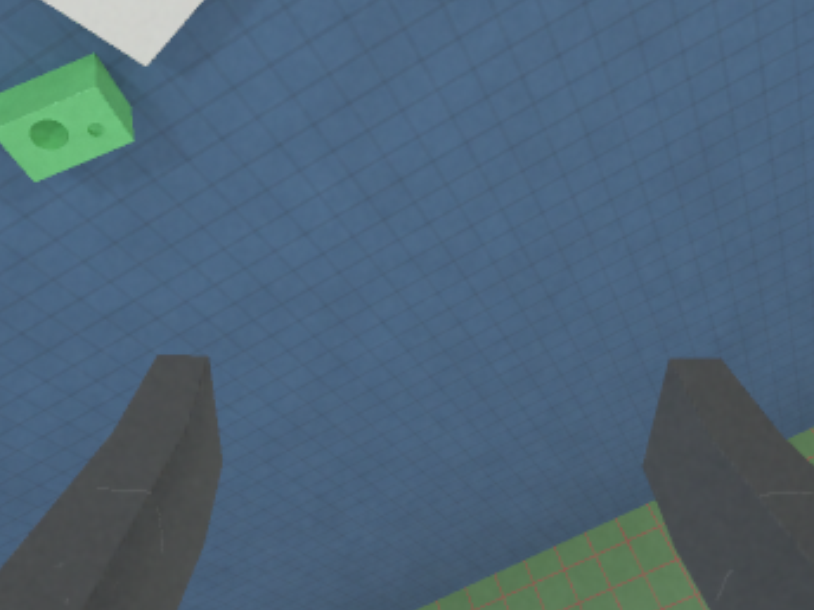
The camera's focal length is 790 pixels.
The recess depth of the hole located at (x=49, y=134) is 1 centimetre.
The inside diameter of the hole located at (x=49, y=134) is 2 centimetres.
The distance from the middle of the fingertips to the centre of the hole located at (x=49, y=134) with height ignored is 20 centimetres.
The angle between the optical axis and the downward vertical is 51°.
